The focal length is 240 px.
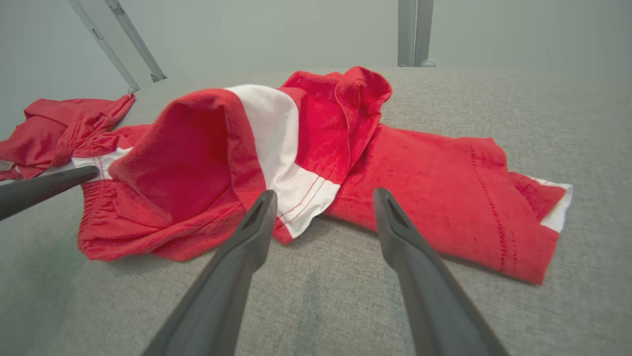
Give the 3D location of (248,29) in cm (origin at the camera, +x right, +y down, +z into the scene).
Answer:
(-20.3, -43.7, 71.7)

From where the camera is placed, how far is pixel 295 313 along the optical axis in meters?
0.138

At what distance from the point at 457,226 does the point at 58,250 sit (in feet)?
1.124

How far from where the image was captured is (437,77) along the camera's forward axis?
11.48 inches

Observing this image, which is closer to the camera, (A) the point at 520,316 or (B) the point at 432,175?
(A) the point at 520,316

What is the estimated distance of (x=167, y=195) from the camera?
159 mm

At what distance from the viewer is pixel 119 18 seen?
2.845ft

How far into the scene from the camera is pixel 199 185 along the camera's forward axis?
162 millimetres

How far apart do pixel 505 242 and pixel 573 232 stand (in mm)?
55

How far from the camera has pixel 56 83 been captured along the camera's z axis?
2.440 ft

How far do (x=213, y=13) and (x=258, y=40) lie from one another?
0.533 feet

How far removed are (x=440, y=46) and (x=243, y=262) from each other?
658mm

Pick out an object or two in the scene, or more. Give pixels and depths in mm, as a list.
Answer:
- folded white hem (301,197): 156 mm

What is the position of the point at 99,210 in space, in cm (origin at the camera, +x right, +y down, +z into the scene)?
(-17.0, 2.6, 18.7)

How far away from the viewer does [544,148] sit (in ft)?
0.581

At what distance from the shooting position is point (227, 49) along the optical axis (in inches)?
31.46

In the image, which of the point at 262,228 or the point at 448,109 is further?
the point at 448,109

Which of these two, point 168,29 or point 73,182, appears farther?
point 168,29
